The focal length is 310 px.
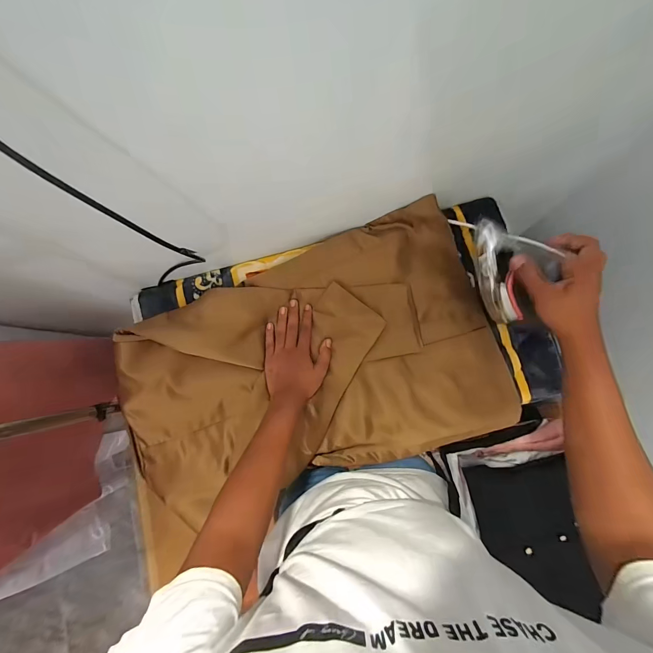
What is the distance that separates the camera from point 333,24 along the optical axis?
455mm

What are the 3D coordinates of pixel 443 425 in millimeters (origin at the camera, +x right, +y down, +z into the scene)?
(226, 191, 607)

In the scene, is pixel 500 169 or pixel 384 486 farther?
pixel 500 169

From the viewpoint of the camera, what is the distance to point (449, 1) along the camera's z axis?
712 mm

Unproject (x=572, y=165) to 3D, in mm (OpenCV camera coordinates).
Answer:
(491, -321, 628)

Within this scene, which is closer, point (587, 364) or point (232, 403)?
point (587, 364)

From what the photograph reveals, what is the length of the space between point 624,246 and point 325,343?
551mm

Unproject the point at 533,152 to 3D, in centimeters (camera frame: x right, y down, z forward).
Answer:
(45.2, -38.0, 68.8)

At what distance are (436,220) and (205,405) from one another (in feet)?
1.880

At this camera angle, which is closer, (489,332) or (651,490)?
(651,490)

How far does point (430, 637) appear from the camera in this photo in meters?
0.219

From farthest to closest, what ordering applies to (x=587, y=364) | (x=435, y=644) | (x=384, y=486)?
(x=384, y=486) → (x=587, y=364) → (x=435, y=644)

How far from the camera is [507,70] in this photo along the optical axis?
698 millimetres

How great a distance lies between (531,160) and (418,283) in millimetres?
394

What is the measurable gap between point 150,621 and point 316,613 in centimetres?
16.0

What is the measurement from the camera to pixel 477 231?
482mm

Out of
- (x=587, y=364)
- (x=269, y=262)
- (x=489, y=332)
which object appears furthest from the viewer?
(x=269, y=262)

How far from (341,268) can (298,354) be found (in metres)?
0.193

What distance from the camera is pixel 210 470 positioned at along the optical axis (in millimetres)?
598

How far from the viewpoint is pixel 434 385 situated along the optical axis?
0.589 m

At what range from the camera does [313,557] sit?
34.2cm

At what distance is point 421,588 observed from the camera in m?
0.267

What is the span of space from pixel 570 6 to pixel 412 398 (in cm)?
76.8
